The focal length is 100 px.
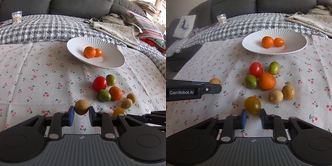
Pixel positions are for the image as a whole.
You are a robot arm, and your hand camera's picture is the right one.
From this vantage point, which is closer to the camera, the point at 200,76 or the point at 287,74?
the point at 287,74

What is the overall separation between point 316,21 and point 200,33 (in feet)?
2.665

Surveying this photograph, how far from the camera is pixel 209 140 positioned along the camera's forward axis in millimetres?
51

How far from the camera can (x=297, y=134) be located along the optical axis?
2.25 inches

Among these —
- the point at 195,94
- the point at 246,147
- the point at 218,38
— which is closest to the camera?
the point at 246,147

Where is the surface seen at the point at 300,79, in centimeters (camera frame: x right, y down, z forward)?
(11.5, -0.8, 19.2)

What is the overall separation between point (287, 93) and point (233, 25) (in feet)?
1.576

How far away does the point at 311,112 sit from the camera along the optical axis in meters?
0.138

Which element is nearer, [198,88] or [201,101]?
[198,88]

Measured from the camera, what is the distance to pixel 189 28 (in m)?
0.958

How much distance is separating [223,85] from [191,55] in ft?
2.121

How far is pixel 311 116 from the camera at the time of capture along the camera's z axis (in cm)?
13.3

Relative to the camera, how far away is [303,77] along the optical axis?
0.195m

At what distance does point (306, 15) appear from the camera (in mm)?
401

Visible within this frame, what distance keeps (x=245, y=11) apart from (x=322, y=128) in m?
1.041

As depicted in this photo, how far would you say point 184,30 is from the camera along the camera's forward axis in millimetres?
951

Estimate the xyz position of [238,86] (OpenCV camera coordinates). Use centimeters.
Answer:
(-2.4, 0.8, 22.4)

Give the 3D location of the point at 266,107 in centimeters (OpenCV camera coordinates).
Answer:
(3.2, 4.5, 17.0)

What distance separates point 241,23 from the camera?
0.450 metres

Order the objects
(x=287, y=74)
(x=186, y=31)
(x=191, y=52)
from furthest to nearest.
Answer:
(x=186, y=31)
(x=191, y=52)
(x=287, y=74)

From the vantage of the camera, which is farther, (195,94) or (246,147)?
(195,94)

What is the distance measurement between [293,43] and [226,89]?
0.258 meters

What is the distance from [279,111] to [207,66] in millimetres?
297
